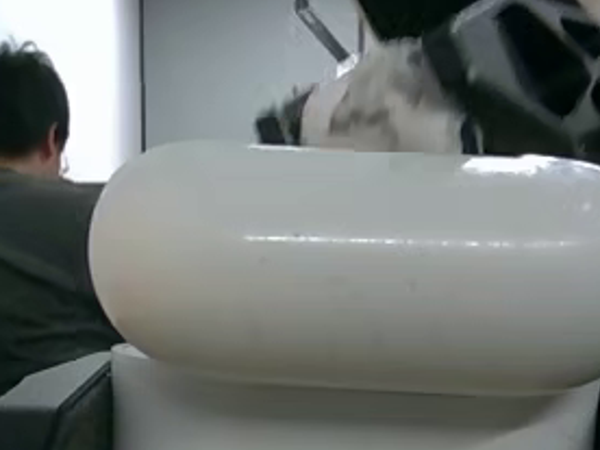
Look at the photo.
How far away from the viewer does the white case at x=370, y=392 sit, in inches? Estimated at 3.4 inches.
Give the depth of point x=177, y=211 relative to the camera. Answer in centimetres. Somewhere near 8.0 centimetres.
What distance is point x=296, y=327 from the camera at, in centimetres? Close to 7.8 centimetres.
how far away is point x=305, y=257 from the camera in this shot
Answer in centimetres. Depth: 7.8 centimetres.
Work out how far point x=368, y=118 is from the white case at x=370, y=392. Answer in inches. Best guess: 2.0 inches.
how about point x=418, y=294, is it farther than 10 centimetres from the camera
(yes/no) no
